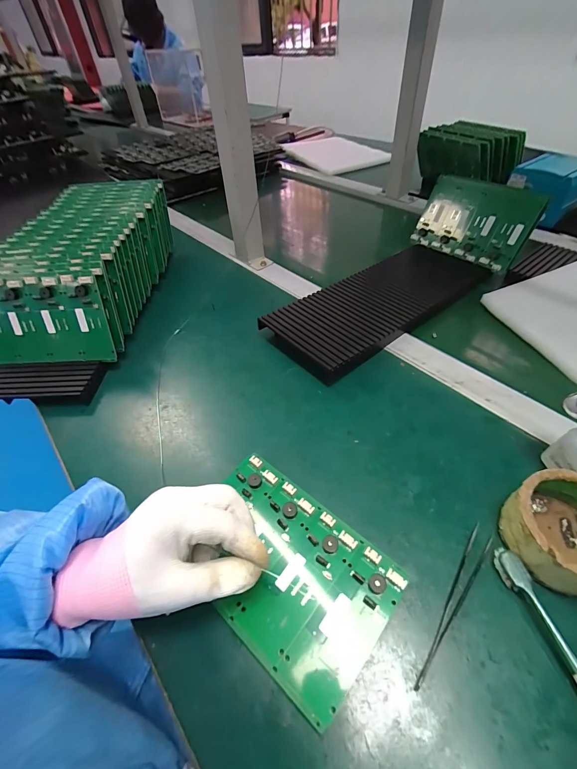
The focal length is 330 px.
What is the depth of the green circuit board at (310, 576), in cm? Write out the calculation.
Edges: (227, 482), (392, 612)
Physical size across the view ≈ 17.8 cm
Size in pixels = √((392 - 227)² + (612 - 482)²) = 210 px
Distance = focal length × physical size / size in pixels = 330 × 17.8 / 210 = 28.0 cm
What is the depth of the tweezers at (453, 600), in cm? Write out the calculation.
Edges: (479, 524), (414, 690)
Physical size across the view ≈ 14.0 cm
Size in pixels = √((479 - 414)² + (690 - 524)²) = 178 px
Distance = focal length × physical size / size in pixels = 330 × 14.0 / 178 = 26.0 cm
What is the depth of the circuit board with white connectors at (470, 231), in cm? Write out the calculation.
Edges: (427, 200), (529, 237)
Physical size across the view ≈ 18.6 cm
Size in pixels = √((529 - 427)² + (237 - 200)²) = 109 px
Distance = focal length × physical size / size in pixels = 330 × 18.6 / 109 = 56.3 cm
